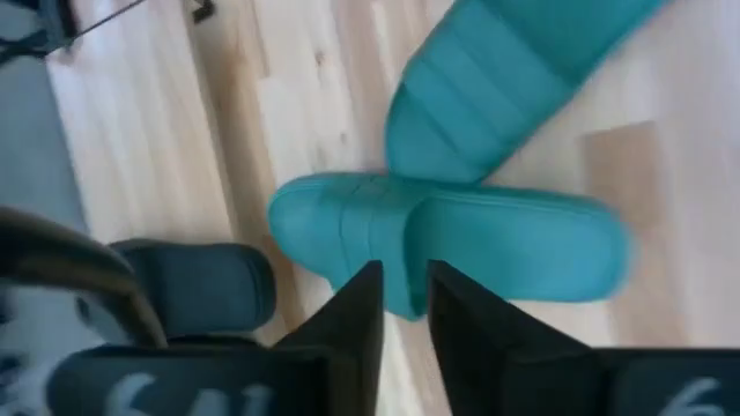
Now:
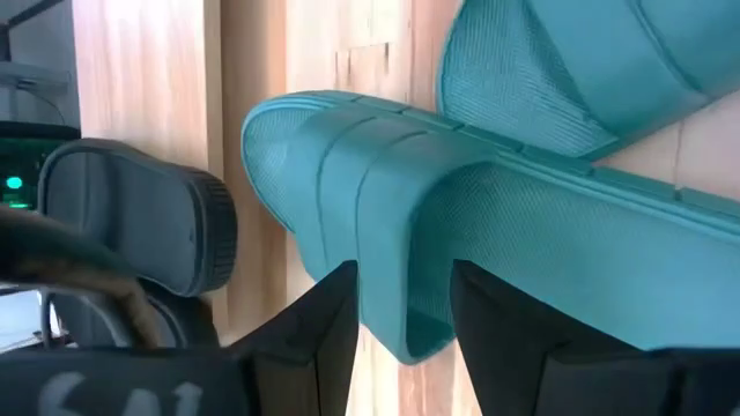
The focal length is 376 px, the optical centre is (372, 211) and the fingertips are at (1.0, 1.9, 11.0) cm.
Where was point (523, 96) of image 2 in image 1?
[435, 156]
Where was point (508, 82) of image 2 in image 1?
[425, 150]
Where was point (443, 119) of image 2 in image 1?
[394, 177]
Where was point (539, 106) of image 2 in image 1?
[444, 160]
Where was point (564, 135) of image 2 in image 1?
[462, 172]
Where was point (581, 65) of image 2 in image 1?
[460, 140]
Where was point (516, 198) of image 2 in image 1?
[449, 214]
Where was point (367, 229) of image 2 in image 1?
[377, 250]
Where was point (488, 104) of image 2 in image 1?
[417, 164]
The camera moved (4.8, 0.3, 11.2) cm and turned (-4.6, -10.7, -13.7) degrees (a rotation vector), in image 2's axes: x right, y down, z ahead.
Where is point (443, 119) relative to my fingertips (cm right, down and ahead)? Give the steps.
Match in image 1: (394, 177)
Lens distortion: small
With the camera's turn undone = (394, 177) rotated by (4.6, 10.7, 13.7) degrees = (478, 160)
Shift in y = 160 - 119 = 41 px
Pixels from centre = 160 - 211 = -51 px
Depth = (focal length × move down - pixels from centre × move ahead) / shift = (376 × 0.3 - (-51) × 11.2) / 41 = (112.8 - (-571.2)) / 41 = 684 / 41 = 16.7 cm
Right of the camera = (x - centre x) × depth / focal length = (443 - 372) × 16.7 / 376 = 3.2 cm
Down from the camera = (y - centre y) × depth / focal length = (119 - 211) × 16.7 / 376 = -4.1 cm
Offset = (right, down, depth) - fingertips = (3.2, -4.1, 16.7) - (1.0, 1.9, 11.0) = (2.2, -6.0, 5.7) cm
Would the fingertips close on that exact spot? no
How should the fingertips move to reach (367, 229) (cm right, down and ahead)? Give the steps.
Match in image 1: (377, 250)
Lens distortion: small
With the camera's turn undone = (377, 250) rotated by (4.6, 10.7, 13.7) degrees = (441, 229)
Shift in x = 441 - 367 = 74 px
Pixels from centre = 441 - 372 = 69 px
Depth = (focal length × move right - pixels from centre × move ahead) / shift = (376 × 4.8 - 69 × 11.2) / 74 = (1804.8 - 772.8) / 74 = 1032 / 74 = 13.9 cm
Right of the camera = (x - centre x) × depth / focal length = (367 - 372) × 13.9 / 376 = -0.2 cm
Down from the camera = (y - centre y) × depth / focal length = (229 - 211) × 13.9 / 376 = 0.7 cm
Offset = (right, down, depth) - fingertips = (-0.2, 0.7, 13.9) - (1.0, 1.9, 11.0) = (-1.2, -1.2, 2.9) cm
Would the fingertips close on that exact spot? no
